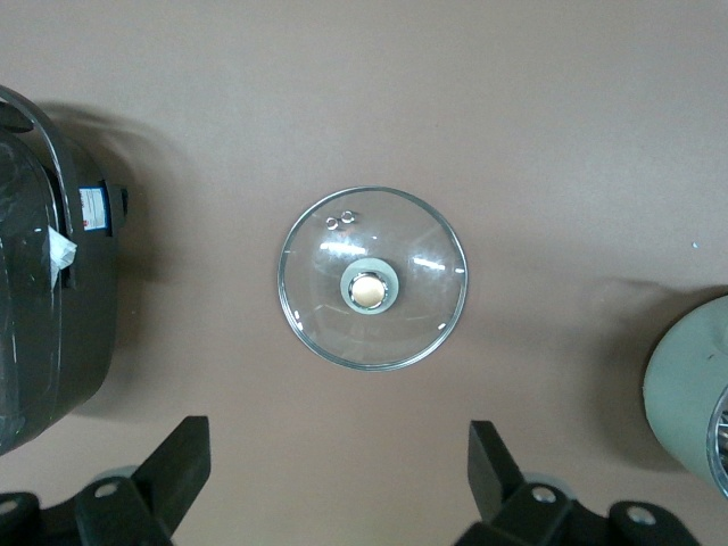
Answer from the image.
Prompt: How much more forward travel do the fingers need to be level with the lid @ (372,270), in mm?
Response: 358mm

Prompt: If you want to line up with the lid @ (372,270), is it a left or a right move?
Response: right

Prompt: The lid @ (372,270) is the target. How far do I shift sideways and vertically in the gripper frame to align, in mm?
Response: right by 15mm, up by 40mm

